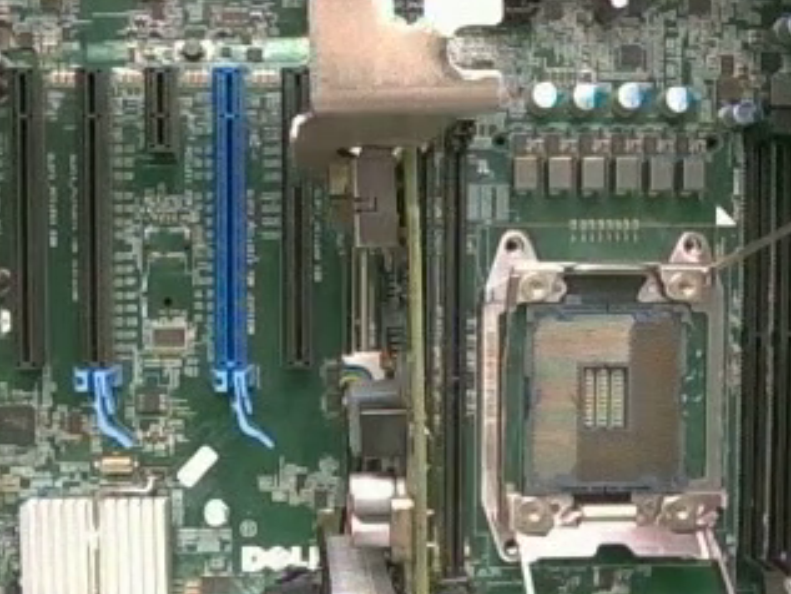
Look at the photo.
The CPU socket near 602,370 — how wide is it in reality?
Answer:
about 7.7cm
